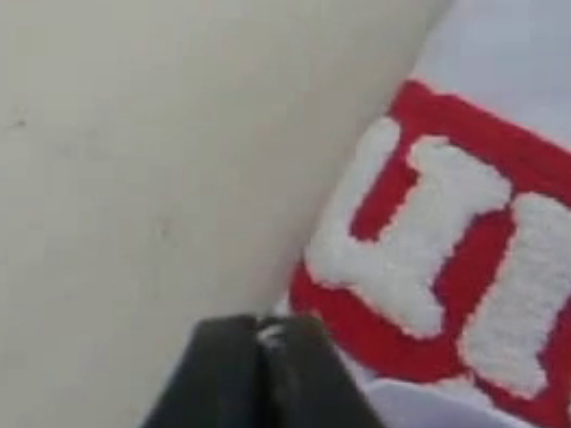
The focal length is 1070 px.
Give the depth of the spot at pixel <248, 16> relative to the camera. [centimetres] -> 31.5
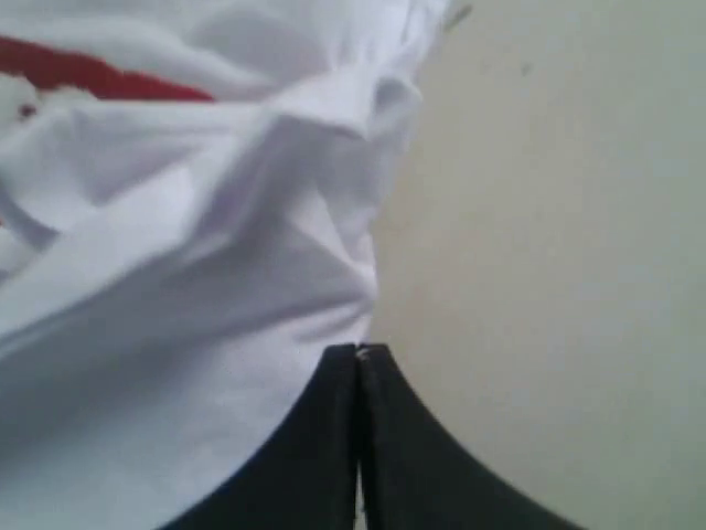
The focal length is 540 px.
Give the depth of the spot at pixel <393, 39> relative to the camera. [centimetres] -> 19.7
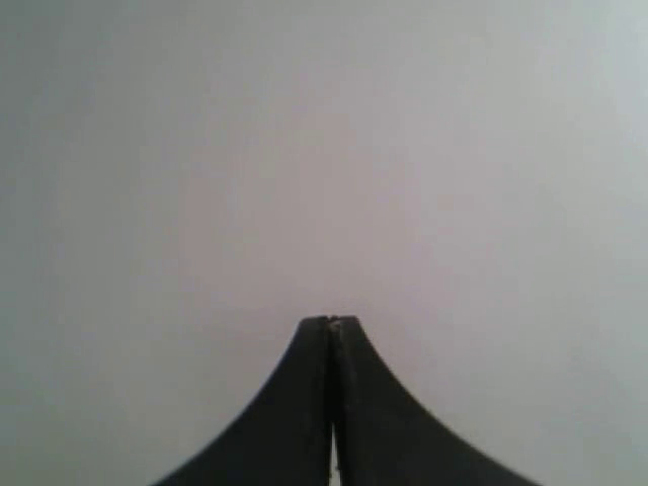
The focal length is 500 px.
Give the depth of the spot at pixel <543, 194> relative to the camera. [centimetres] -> 30.5
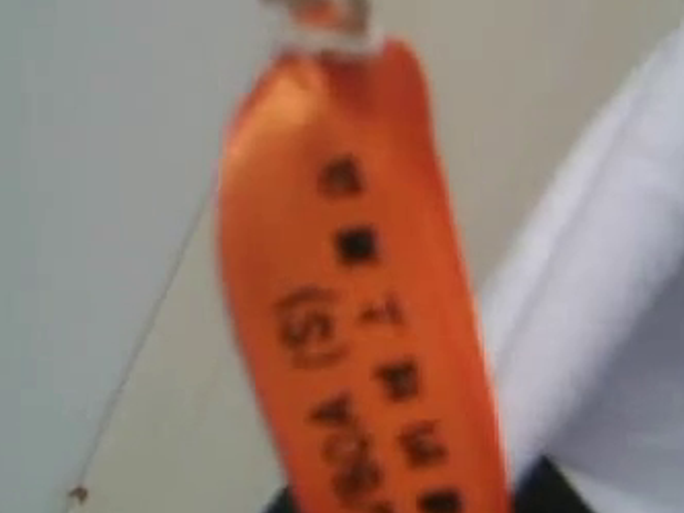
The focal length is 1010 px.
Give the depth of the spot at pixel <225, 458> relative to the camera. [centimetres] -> 31.2
